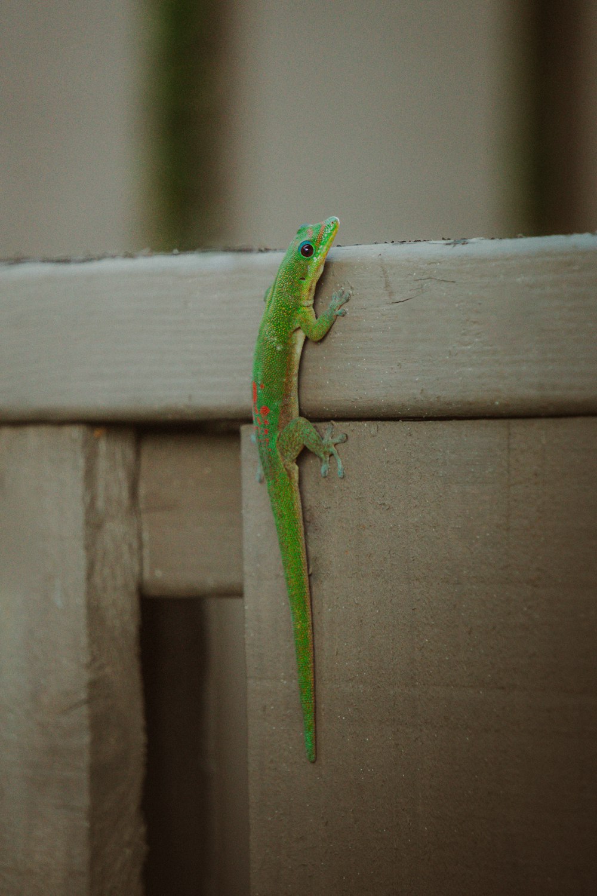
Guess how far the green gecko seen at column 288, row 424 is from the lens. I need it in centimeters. 22.6 centimeters
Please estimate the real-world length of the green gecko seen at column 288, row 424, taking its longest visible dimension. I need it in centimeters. 12.0 centimeters
